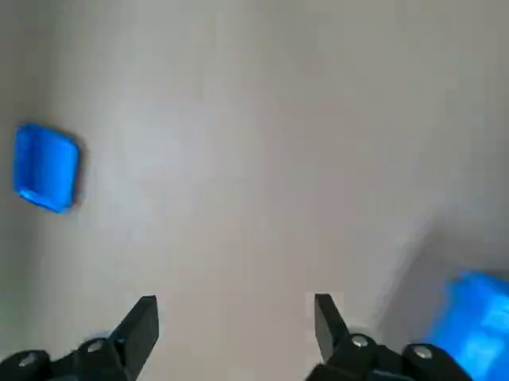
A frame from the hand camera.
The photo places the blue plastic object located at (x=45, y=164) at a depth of 40.4 cm.
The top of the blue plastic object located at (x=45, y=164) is 1.6 cm above the table.
